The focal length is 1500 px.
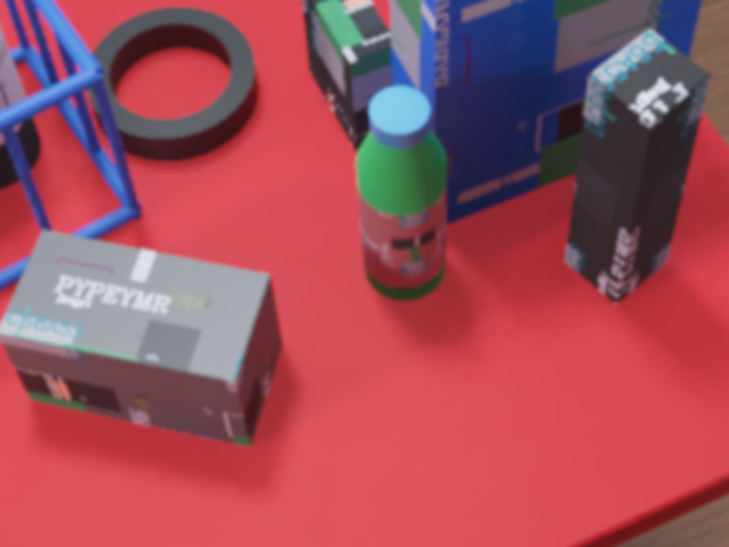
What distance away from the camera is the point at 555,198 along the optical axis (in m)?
0.890

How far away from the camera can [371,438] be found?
81.4 cm

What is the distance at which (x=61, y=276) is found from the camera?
78.4 centimetres

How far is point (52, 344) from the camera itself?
2.506 ft

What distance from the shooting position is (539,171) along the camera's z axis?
878 millimetres

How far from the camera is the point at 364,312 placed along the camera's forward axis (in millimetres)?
855

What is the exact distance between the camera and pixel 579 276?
86.1cm

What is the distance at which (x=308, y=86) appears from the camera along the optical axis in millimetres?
942
